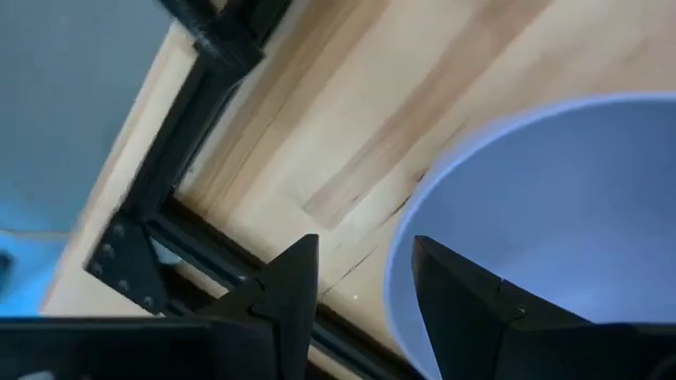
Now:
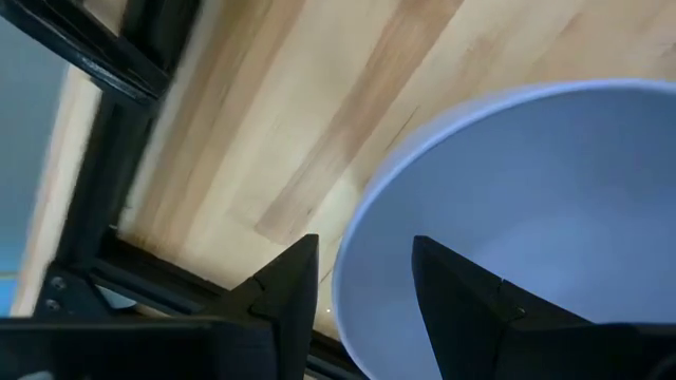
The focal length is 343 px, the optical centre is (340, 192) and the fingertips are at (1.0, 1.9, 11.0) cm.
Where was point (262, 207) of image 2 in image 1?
[314, 188]
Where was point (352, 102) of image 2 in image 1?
[415, 99]
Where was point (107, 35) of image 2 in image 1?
[213, 6]
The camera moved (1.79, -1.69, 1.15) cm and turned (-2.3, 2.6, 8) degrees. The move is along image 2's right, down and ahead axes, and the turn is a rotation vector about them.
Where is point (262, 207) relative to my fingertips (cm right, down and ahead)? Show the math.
Match in image 1: (314, 188)
Lens distortion: small
Without the rotation = (314, 188) rotated by (2.3, -2.6, -8) degrees = (297, 179)
Disparity in x = 297 − 262 = 35 px
Pixels from centre = 297 − 340 = -43 px
Depth = (focal length × move right − pixels from centre × move ahead) / disparity = (343 × 1.79 − (-43) × 1.15) / 35 = (613.97 − (-49.45)) / 35 = 663.42 / 35 = 19.0 cm
Right of the camera = (x − centre x) × depth / focal length = (262 − 340) × 19.0 / 343 = -4.3 cm
Down from the camera = (y − centre y) × depth / focal length = (207 − 192) × 19.0 / 343 = 0.8 cm
Offset = (right, down, depth) − fingertips = (-4.3, 0.8, 19.0) − (1.0, 1.9, 11.0) = (-5.3, -1.1, 8.0) cm
Would closing now pinch that exact spot? no
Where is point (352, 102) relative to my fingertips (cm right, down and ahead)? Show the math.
Match in image 1: (415, 99)
Lens distortion: small
Without the rotation = (415, 99) rotated by (2.3, -2.6, -8) degrees = (385, 76)
Disparity in x = 385 − 352 = 33 px
Pixels from centre = 385 − 340 = 45 px
Depth = (focal length × move right − pixels from centre × move ahead) / disparity = (343 × 1.79 − 45 × 1.15) / 33 = (613.97 − 51.75) / 33 = 562.22 / 33 = 17.0 cm
Right of the camera = (x − centre x) × depth / focal length = (352 − 340) × 17.0 / 343 = 0.6 cm
Down from the camera = (y − centre y) × depth / focal length = (102 − 192) × 17.0 / 343 = -4.5 cm
Offset = (right, down, depth) − fingertips = (0.6, -4.5, 17.0) − (1.0, 1.9, 11.0) = (-0.4, -6.4, 6.0) cm
Would closing now pinch that exact spot? no
